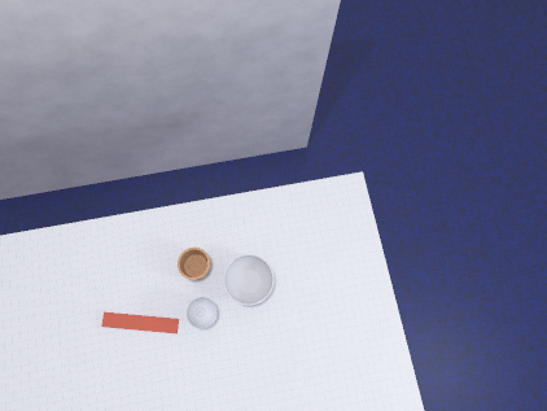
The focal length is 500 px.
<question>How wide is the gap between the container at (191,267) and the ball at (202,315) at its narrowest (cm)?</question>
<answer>3 centimeters</answer>
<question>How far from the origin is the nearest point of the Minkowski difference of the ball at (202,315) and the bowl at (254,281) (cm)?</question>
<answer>3 centimeters</answer>
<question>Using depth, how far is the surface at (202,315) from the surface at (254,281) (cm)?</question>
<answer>12 centimeters</answer>
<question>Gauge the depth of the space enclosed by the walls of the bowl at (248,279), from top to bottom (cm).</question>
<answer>3 centimeters</answer>
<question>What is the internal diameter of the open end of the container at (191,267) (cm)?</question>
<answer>5 centimeters</answer>
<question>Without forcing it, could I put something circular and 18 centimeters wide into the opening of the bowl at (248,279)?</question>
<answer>No</answer>
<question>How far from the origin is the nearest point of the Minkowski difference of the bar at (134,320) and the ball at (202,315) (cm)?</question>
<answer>2 centimeters</answer>
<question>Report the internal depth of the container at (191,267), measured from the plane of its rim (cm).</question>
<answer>3 centimeters</answer>
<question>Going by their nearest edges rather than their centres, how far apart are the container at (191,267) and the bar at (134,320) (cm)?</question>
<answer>7 centimeters</answer>
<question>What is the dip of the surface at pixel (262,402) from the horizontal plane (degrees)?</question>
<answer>0 degrees</answer>
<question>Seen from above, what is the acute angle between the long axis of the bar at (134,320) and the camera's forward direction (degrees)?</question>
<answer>90 degrees</answer>
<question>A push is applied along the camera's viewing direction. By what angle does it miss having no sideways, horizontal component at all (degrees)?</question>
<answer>15 degrees</answer>
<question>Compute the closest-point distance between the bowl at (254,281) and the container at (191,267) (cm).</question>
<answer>3 centimeters</answer>
